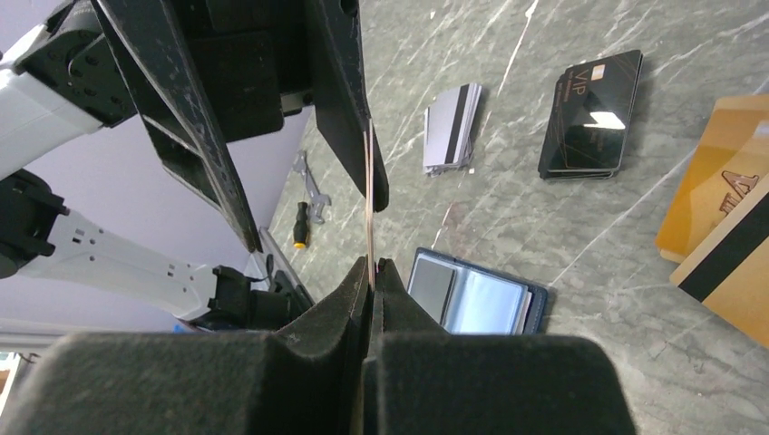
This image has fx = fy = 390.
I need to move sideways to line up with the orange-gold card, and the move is 190 mm right.
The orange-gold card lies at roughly 211 mm from the camera.
